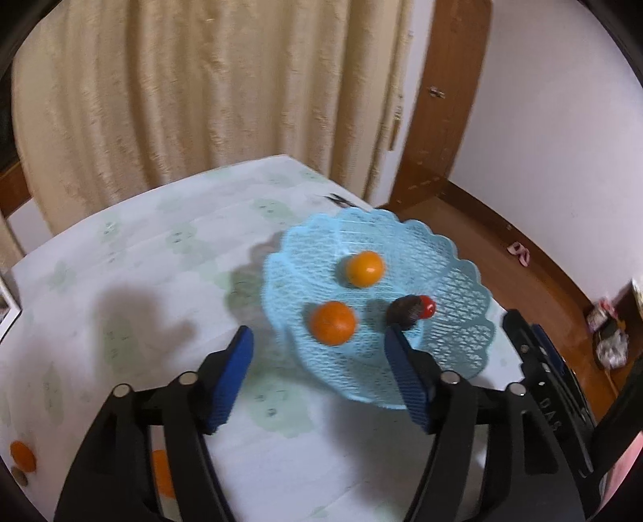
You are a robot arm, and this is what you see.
Operator: Point (371, 236) vs point (179, 291): is the first one farther from the camera?
Robot: yes
Operator: Say the depth of point (413, 229). (in centimeters) A rough figure will do. Just the number.
Robot: 27
Operator: Please verify whether the lens is less than 30 cm from point (209, 162).
Robot: no
Operator: Please determine how far apart point (129, 188) and point (413, 229) are. (in centimeters) A rough figure will do. Just the number.
Robot: 68
Operator: What's the depth to point (414, 432) in centimeters? A rough figure will do. Just the number.
Robot: 16
Operator: What's the camera's distance to point (129, 188) in centimeters? A rough figure will do. Just the number.
Robot: 49
Operator: What's the distance between point (209, 162) and point (371, 236) in centimeters? A rough figure will do. Just the number.
Robot: 50
Operator: How far off is point (230, 162) from whoever took this picture in centimeters? A rough figure will do. Just the number.
Robot: 59
